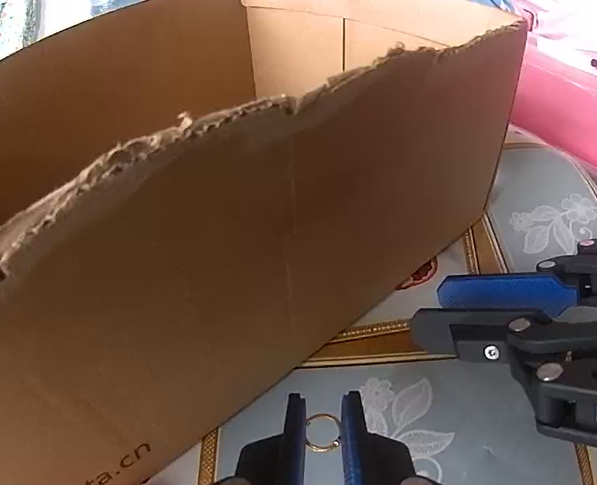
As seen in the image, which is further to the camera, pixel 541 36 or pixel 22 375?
pixel 541 36

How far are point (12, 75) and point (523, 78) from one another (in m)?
0.392

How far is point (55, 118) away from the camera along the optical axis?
236 mm

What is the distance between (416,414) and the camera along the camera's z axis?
14.4cm

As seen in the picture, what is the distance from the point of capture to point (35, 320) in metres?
0.070

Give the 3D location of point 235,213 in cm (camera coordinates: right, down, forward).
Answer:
(-1.4, -0.7, 9.5)

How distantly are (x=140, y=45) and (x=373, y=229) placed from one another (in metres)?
0.217

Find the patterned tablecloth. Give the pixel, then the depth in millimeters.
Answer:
(489,448), 130 millimeters

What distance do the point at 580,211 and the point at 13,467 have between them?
0.278m

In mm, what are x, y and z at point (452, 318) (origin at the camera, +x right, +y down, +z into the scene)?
(54, 26, 140)

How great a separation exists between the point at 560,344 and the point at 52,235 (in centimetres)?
12.3

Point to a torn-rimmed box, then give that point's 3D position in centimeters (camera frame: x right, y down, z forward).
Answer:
[151, 257], at (-3.1, 0.2, 8.4)

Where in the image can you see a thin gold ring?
(322, 432)

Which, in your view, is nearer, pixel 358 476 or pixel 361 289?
pixel 358 476

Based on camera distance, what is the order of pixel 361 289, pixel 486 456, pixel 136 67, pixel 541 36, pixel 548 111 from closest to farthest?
pixel 486 456, pixel 361 289, pixel 136 67, pixel 548 111, pixel 541 36

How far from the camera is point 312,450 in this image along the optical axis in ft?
0.447

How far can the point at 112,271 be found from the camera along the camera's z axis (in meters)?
0.079

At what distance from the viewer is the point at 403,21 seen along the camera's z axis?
0.646ft

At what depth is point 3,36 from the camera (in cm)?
141.0

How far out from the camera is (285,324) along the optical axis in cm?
13.7
